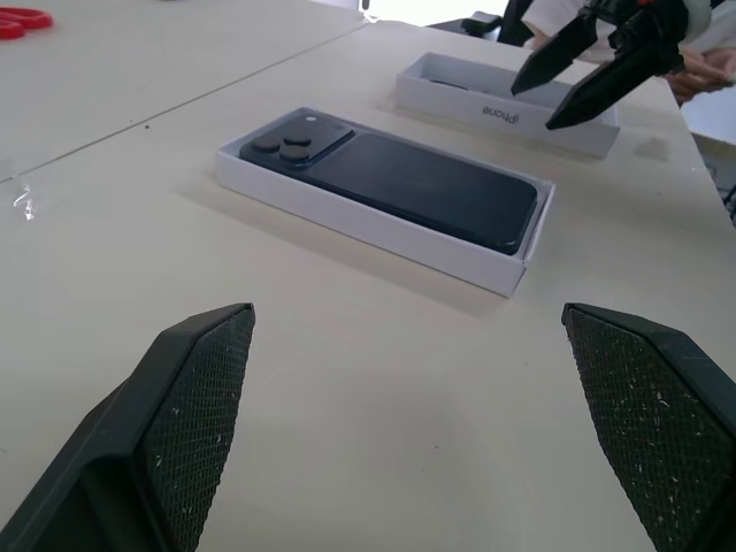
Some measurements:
Measured point to point, point (419, 283) and the white box located at (346, 214) are 4.8 cm apart.
From point (631, 347) to point (270, 97) it is 33.5 cm.
The vector from point (181, 472) to point (705, 200) has a length of 37.4 cm.
From the lens, point (679, 40) is about 26.6 cm away.
